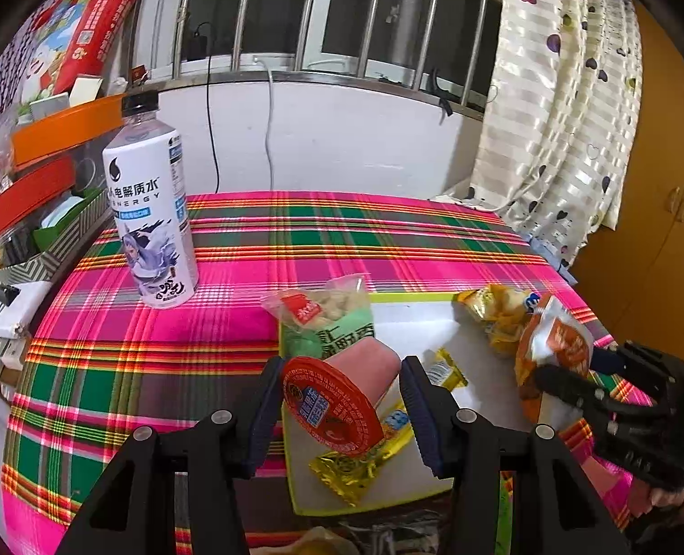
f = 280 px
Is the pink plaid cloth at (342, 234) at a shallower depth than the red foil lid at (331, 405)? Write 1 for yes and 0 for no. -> 0
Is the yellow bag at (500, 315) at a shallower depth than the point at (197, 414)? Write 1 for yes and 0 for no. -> 0
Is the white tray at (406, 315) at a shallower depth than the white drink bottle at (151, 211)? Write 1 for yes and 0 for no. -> 0
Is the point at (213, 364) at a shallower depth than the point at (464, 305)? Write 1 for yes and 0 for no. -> 1
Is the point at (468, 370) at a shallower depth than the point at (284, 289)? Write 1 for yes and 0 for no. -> 1
